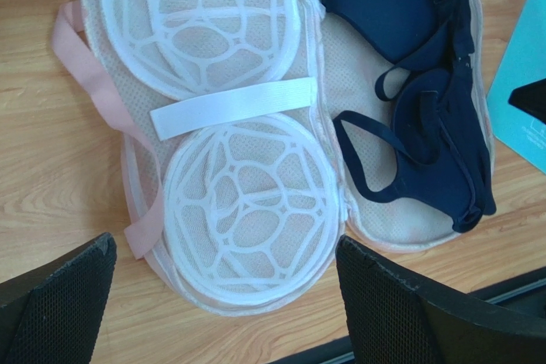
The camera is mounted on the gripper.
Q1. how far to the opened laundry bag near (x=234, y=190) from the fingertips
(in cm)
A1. 15.2

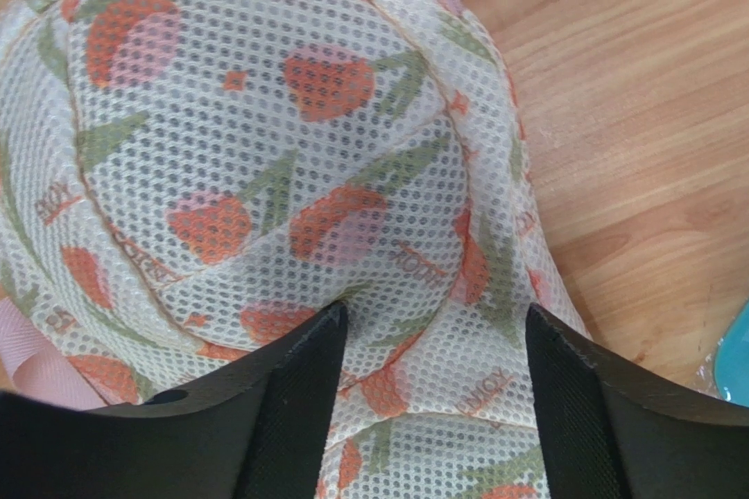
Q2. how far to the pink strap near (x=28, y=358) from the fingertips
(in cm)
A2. 15.9

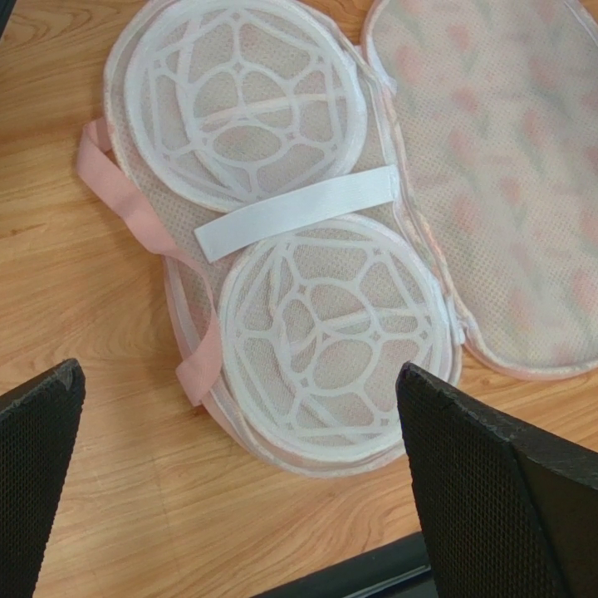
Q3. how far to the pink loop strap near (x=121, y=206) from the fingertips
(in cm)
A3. 19.7

